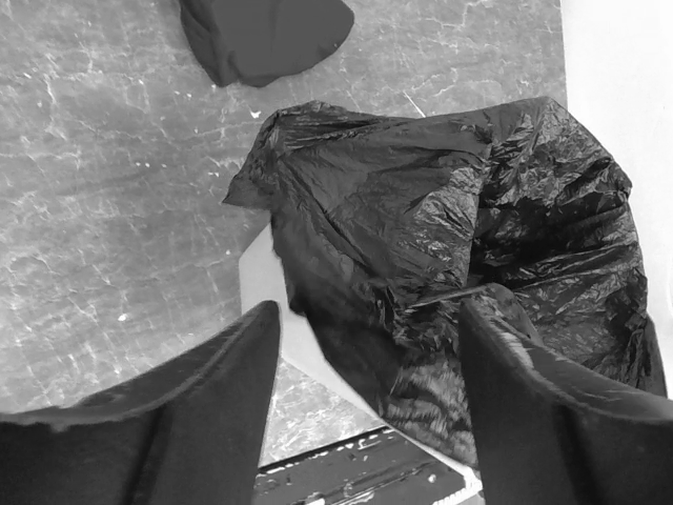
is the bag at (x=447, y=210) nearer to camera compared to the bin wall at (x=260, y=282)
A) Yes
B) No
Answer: A
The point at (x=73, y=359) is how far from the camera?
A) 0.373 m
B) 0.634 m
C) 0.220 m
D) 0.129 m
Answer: A
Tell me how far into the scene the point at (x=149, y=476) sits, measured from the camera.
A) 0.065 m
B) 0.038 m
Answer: A
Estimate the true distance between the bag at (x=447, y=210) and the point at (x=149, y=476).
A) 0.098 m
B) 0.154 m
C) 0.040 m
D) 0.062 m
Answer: B
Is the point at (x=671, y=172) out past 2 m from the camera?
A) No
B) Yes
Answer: A
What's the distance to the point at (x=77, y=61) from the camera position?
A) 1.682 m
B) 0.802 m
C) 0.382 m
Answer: C
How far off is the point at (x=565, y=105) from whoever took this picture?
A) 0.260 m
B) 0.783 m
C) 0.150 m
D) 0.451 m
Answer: B
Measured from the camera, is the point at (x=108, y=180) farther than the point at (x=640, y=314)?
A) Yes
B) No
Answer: A
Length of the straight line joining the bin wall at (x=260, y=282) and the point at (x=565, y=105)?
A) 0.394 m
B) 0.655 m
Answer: B
